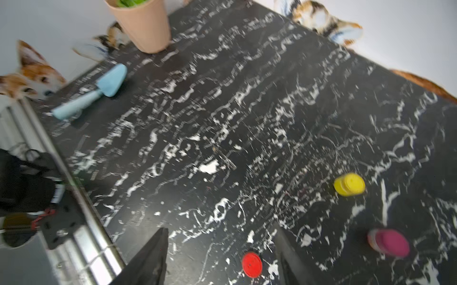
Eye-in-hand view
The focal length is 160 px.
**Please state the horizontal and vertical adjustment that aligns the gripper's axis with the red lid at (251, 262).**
right 4.8 centimeters, down 19.5 centimeters

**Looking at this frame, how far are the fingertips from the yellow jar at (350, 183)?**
roughly 28.7 centimeters

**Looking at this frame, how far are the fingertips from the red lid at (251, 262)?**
roughly 22.1 centimeters

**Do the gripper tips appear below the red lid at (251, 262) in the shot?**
no

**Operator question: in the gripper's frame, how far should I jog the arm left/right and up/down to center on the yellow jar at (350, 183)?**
right 22.0 centimeters, down 9.2 centimeters

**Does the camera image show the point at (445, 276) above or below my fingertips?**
below

